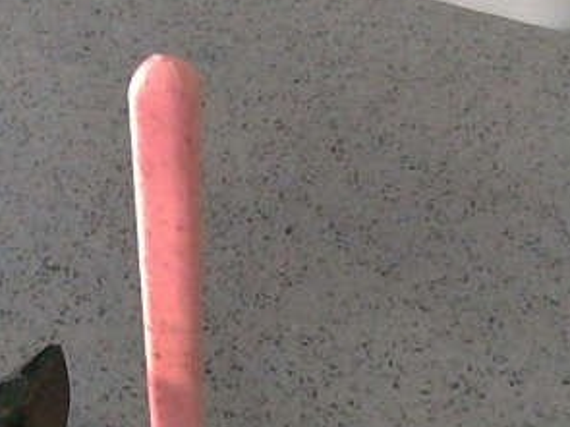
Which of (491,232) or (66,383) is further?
(491,232)

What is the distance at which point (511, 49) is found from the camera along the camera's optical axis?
0.36m

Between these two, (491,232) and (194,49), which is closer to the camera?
(491,232)

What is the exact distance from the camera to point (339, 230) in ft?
1.03

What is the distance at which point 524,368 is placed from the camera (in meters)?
0.28

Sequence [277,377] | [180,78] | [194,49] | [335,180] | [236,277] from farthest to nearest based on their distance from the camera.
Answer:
[194,49] > [335,180] > [236,277] > [277,377] > [180,78]

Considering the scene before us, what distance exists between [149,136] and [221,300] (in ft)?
0.71

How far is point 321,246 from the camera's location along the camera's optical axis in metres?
0.31

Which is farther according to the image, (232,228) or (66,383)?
(232,228)

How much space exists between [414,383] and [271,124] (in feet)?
0.43

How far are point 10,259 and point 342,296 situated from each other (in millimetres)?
136

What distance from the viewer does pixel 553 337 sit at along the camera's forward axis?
287 millimetres

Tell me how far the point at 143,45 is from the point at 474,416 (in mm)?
229

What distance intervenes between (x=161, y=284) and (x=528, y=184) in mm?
255

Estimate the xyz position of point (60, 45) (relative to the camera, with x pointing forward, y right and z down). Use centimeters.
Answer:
(37.8, -11.0, -8.2)

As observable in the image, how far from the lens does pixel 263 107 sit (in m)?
0.35

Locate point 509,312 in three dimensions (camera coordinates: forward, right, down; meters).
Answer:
(0.293, 0.086, 0.038)

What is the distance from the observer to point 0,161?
0.34 metres

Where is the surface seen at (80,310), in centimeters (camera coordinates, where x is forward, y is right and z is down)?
(30.3, -8.0, 3.8)

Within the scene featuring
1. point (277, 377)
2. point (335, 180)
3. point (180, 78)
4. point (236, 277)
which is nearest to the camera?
point (180, 78)

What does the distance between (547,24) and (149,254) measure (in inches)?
12.81

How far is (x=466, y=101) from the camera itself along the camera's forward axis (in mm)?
346

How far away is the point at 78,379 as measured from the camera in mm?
289
